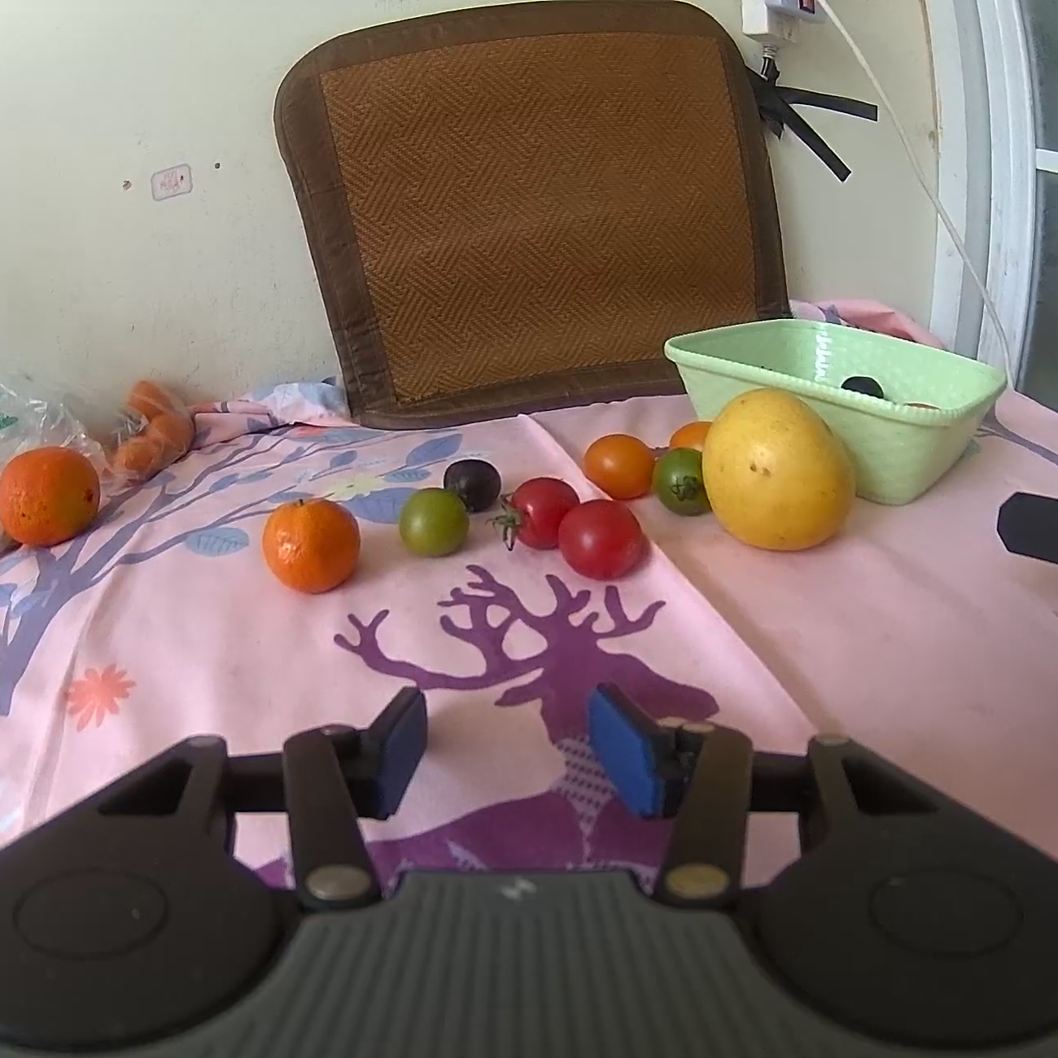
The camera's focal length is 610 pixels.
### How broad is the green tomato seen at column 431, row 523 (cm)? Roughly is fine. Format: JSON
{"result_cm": 3}

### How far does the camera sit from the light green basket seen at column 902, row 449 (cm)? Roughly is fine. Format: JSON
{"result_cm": 22}

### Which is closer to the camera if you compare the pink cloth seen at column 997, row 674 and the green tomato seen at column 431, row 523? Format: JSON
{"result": "pink cloth"}

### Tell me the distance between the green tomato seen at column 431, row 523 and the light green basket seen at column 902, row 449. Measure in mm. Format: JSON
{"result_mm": 204}

